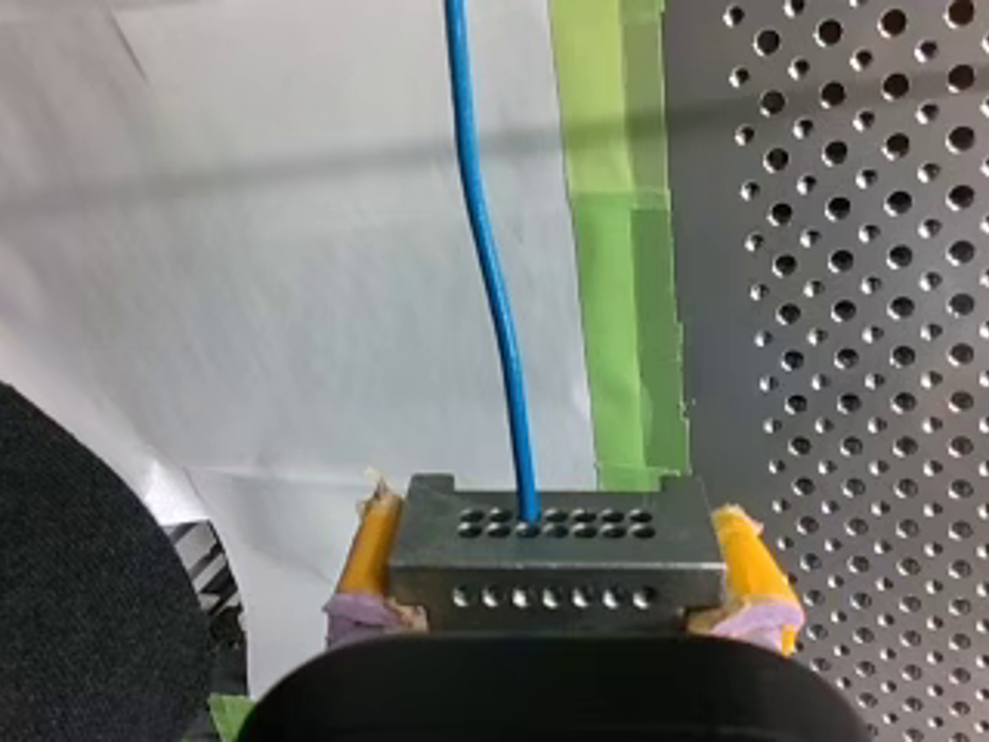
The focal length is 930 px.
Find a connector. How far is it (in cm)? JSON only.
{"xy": [551, 561], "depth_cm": 12.0}
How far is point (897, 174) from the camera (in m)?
0.324
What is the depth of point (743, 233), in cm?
35.1
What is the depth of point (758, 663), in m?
0.085
